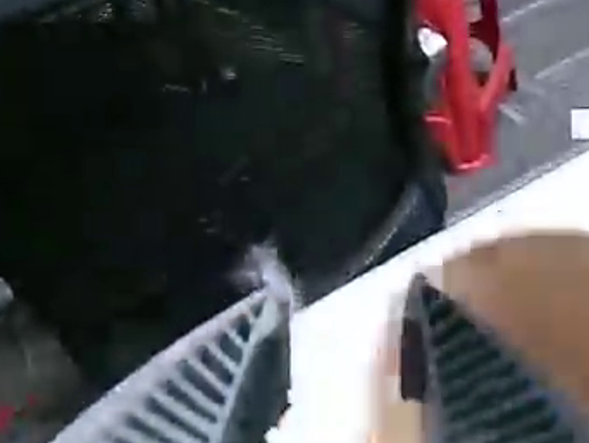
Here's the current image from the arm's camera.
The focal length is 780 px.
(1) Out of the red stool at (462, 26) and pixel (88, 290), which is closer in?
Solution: pixel (88, 290)
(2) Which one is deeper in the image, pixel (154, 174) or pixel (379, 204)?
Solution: pixel (379, 204)
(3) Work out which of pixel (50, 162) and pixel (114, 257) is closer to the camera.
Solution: pixel (50, 162)
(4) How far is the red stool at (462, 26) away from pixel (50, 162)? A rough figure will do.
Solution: 955 mm
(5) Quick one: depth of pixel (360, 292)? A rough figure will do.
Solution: 458 mm
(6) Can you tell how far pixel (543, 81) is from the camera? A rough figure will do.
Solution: 1625 mm
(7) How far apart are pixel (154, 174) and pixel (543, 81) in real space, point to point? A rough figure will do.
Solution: 1232 mm
